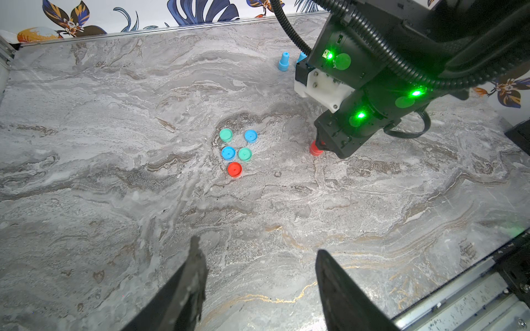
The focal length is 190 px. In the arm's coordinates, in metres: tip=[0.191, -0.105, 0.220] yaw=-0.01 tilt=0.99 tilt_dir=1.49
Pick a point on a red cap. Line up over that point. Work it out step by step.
Red cap: at (235, 169)
Spot straight below the gripper: (245, 265)
Gap right in the image ≈ -0.025 m
Gap up in the image ≈ 0.146 m
Image right, in the arm's axes = (cos(yaw), sin(yaw)) = (cos(-0.01), sin(-0.01)) = (1.000, -0.010)
Image up, in the arm's axes = (-sin(yaw), cos(yaw)) = (0.010, 1.000)
Move = gap right × image right + gap up × image up = -0.025 × (1.000, -0.010) + 0.146 × (0.010, 1.000) = (-0.024, 0.146) m
New position = tip + move = (0.191, -0.105) + (-0.024, 0.146) = (0.167, 0.041) m
Distance to move = √((-0.024)² + 0.146²) = 0.148 m
Lined up already (within 0.02 m)? 0.148 ≥ 0.02, so no
